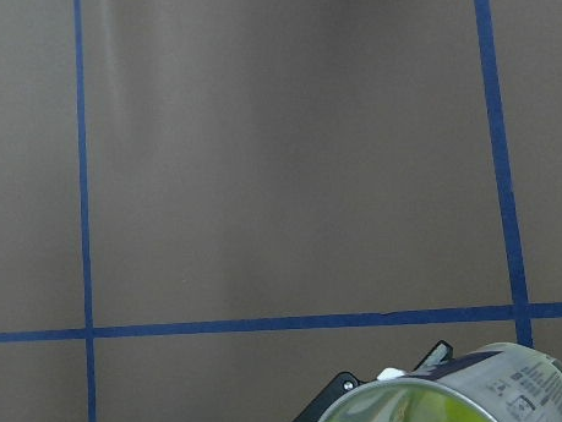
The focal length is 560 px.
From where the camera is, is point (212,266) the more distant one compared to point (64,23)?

Nope

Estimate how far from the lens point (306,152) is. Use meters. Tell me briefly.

Approximately 0.463 meters.

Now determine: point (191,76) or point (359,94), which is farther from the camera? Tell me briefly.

My answer is point (191,76).

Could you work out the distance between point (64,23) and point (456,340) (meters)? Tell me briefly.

I get 0.511 meters.

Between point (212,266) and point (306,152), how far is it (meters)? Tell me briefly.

About 0.131 meters, straight-line.

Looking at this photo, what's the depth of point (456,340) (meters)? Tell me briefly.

It's roughly 0.390 meters from the lens.

